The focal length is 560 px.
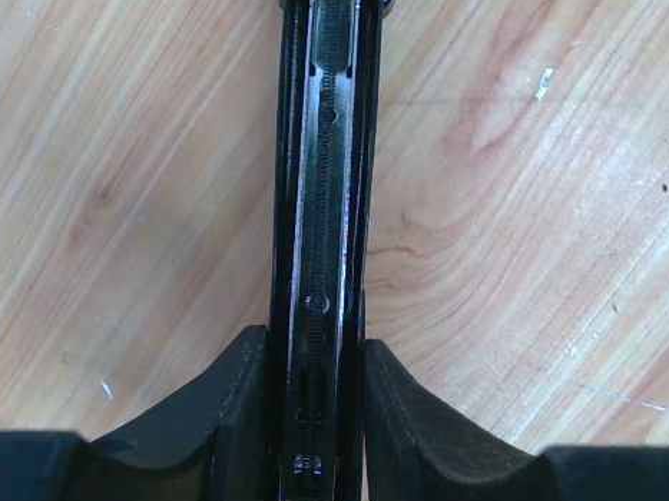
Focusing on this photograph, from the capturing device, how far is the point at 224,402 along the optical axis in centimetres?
9.2

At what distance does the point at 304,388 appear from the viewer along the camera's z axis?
5.40 inches

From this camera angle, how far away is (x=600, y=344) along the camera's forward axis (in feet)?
0.57

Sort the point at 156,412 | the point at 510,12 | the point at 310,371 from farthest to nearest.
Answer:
the point at 510,12, the point at 310,371, the point at 156,412

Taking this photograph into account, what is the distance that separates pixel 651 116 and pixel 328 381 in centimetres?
11.9

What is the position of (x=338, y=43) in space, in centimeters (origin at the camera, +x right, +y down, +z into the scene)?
(0.1, -5.1, 14.1)

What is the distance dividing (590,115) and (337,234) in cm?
8.5

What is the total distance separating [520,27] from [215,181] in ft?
0.32

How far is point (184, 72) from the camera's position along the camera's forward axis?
166mm

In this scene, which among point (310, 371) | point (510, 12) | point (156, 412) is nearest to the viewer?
point (156, 412)

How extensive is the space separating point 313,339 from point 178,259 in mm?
60

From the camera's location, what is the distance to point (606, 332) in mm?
173

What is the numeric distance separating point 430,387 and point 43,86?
0.496 ft

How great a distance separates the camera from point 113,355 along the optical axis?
0.587ft

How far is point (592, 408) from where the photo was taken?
176mm

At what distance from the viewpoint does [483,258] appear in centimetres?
17.1

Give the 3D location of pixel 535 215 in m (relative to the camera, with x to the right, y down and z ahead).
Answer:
(0.060, -0.010, 0.169)

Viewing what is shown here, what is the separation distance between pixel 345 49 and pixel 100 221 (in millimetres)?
92

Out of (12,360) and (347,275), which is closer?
(347,275)

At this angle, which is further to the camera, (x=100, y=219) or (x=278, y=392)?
(x=100, y=219)

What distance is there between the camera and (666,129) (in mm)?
164

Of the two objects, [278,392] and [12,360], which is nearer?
[278,392]

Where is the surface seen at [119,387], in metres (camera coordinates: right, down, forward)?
(-0.071, 0.045, 0.180)
